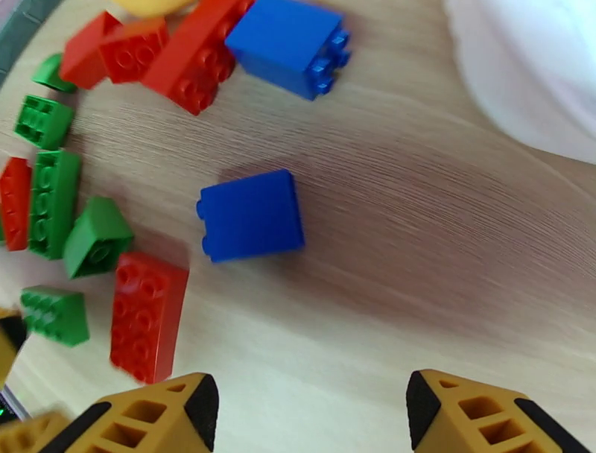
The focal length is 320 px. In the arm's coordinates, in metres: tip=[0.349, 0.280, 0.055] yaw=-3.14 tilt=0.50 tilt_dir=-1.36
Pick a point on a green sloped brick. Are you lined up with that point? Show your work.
Green sloped brick: pixel (56, 168)
Going straight down, the gripper lands at: (324, 344)
Offset right in the image ≈ -0.150 m
Offset up in the image ≈ 0.088 m
Image right, in the arm's axes = (cos(yaw), sin(yaw)) = (cos(-3.14), sin(-3.14)) = (-1.000, -0.002)
Image up, in the arm's axes = (-sin(yaw), cos(yaw)) = (0.002, -1.000)
Move = offset right × image right + offset up × image up = -0.150 × (-1.000, -0.002) + 0.088 × (0.002, -1.000) = (0.150, -0.088) m
Goal = tip + move = (0.349, 0.280) + (0.150, -0.088) = (0.499, 0.192) m
Distance to move = √(0.150² + (-0.088)²) = 0.174 m
Lined up (within 0.02 m)? 0.174 ≥ 0.02, so no
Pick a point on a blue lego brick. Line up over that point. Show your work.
Blue lego brick: pixel (251, 214)
Going straight down, the gripper lands at: (324, 344)
Offset right in the image ≈ -0.028 m
Offset up in the image ≈ 0.057 m
Image right, in the arm's axes = (cos(yaw), sin(yaw)) = (cos(-3.14), sin(-3.14)) = (-1.000, -0.002)
Image up, in the arm's axes = (-sin(yaw), cos(yaw)) = (0.002, -1.000)
Move = offset right × image right + offset up × image up = -0.028 × (-1.000, -0.002) + 0.057 × (0.002, -1.000) = (0.028, -0.057) m
Goal = tip + move = (0.349, 0.280) + (0.028, -0.057) = (0.377, 0.223) m
Distance to move = √(0.028² + (-0.057)²) = 0.064 m
Lined up already (within 0.02 m)? 0.064 ≥ 0.02, so no
